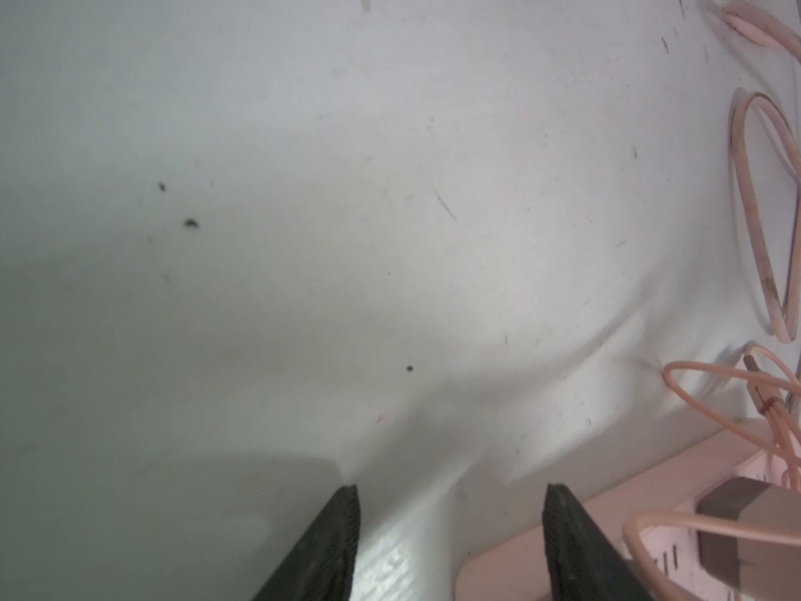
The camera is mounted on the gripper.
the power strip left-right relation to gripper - right
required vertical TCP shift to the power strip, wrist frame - 2.9 cm down
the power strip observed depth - 10.6 cm
